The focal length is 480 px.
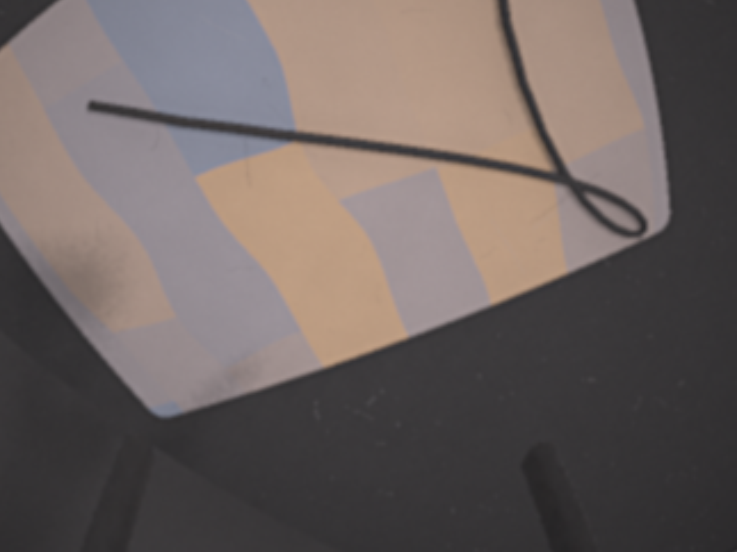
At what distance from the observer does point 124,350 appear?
11.26 inches

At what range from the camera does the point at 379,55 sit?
0.686ft

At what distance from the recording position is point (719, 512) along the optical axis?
563 millimetres

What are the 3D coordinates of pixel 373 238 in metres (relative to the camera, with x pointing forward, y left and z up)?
(0.259, -0.003, 0.020)

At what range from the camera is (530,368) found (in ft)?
1.074

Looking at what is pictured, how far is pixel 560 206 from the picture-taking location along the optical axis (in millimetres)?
259

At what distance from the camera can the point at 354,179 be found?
0.241 meters

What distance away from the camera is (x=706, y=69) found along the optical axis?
0.730 feet

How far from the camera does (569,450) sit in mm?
390

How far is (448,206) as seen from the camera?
25.3 centimetres
